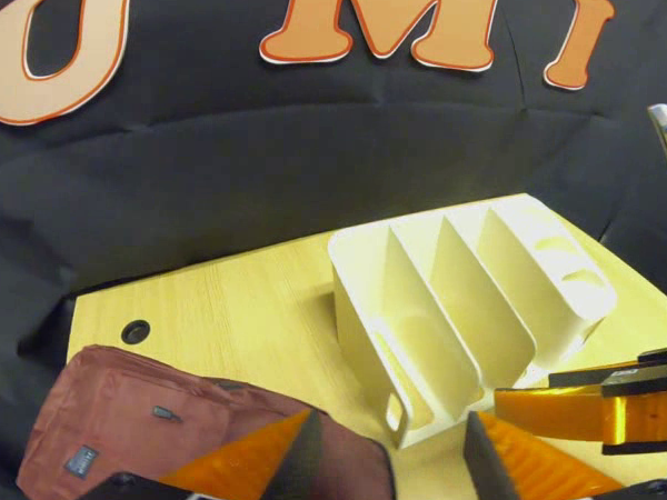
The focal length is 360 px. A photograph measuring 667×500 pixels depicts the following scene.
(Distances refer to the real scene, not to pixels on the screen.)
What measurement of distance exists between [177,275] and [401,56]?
0.57m

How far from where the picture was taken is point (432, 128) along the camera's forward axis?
58.8cm

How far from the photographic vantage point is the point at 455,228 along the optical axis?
456 mm

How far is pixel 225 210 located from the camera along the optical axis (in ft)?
1.89

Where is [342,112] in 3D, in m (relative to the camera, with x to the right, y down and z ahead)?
(0.008, -0.238, 0.508)

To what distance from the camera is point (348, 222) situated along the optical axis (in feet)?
2.37

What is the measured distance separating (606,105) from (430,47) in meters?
0.61

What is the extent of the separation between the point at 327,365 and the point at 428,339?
158mm

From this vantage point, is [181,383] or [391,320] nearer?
[181,383]

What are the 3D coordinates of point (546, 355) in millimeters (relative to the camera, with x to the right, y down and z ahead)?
(305, 171, 426)

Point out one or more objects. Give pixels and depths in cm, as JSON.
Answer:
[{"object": "maroon schoolbag", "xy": [147, 429], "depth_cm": 31.8}, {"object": "white slotted bookshelf", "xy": [468, 307], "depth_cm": 45.7}, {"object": "pale wooden table", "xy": [234, 307], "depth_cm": 57.6}]

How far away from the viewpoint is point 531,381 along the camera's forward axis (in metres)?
0.44

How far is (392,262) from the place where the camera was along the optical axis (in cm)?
46.5

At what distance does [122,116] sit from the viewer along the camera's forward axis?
14.88 inches

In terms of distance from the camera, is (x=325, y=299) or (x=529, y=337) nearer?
(x=529, y=337)

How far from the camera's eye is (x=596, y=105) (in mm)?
648

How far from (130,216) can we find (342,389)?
438 mm
